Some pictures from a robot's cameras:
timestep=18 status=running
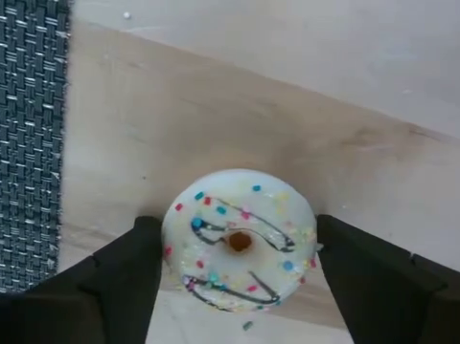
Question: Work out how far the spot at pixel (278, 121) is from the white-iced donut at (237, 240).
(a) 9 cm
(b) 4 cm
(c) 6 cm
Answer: b

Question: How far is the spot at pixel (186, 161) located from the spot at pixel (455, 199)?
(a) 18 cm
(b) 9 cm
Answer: b

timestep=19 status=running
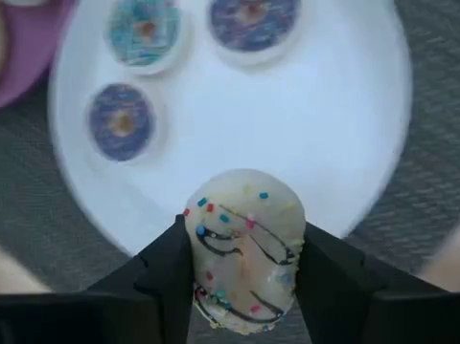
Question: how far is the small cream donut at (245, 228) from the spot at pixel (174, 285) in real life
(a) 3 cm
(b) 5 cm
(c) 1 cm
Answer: a

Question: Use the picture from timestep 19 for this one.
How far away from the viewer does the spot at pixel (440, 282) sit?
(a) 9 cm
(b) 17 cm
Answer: b

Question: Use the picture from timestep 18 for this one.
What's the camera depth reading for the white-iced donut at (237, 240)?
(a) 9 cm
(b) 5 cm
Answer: a

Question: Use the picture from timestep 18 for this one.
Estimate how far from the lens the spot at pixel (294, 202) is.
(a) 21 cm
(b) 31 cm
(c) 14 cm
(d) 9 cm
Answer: d

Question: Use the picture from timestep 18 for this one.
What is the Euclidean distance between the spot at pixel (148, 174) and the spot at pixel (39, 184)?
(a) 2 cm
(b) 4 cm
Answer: b

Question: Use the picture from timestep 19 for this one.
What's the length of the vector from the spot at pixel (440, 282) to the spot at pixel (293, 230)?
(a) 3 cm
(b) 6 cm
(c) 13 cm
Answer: c

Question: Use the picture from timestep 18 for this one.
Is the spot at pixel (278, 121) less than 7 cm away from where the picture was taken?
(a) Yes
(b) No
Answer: b

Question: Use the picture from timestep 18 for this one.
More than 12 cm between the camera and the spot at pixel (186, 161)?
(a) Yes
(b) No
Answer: b

